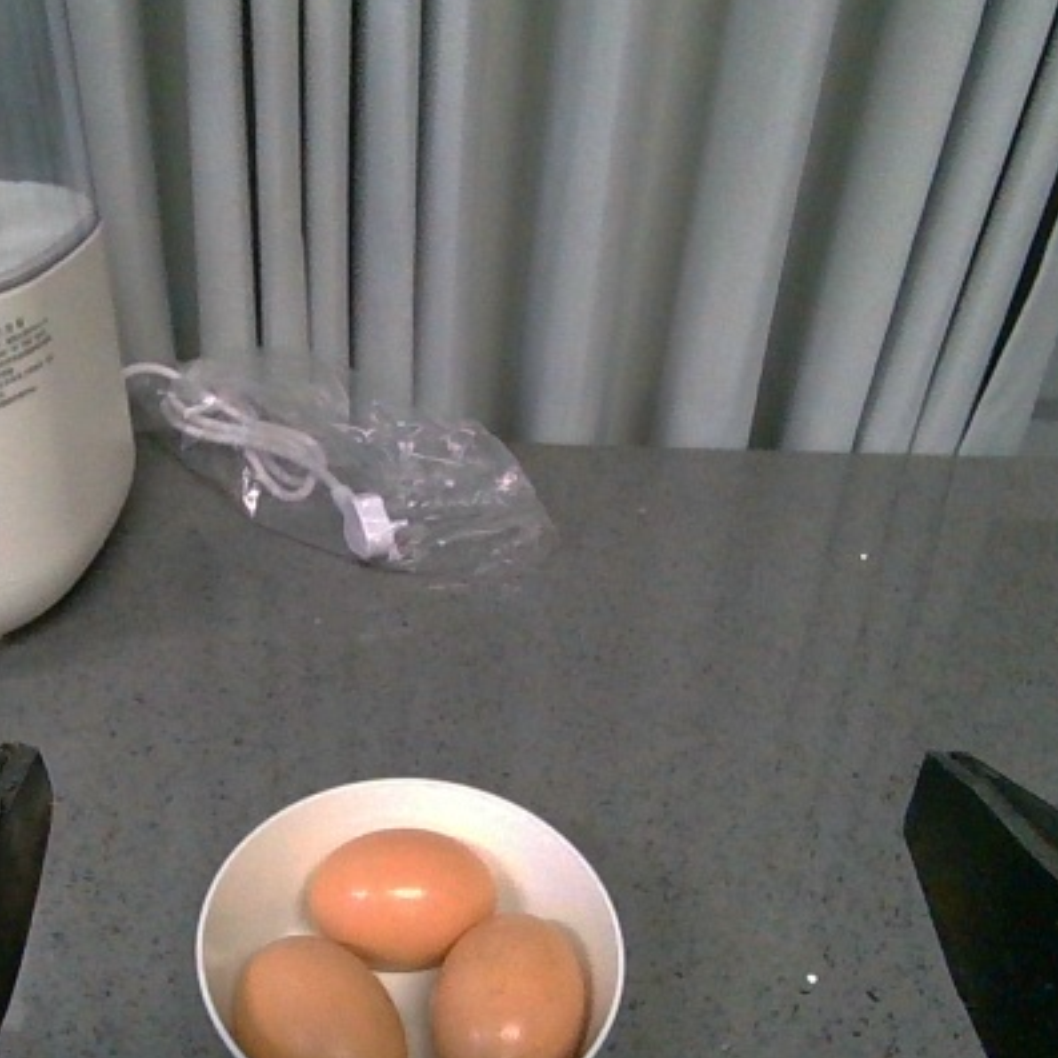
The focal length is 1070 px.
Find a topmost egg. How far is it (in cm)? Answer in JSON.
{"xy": [393, 894], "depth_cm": 31.5}
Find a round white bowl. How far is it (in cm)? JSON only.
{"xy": [251, 907], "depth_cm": 31.8}
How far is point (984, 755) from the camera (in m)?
0.430
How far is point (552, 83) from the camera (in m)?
0.589
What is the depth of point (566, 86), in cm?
58.4
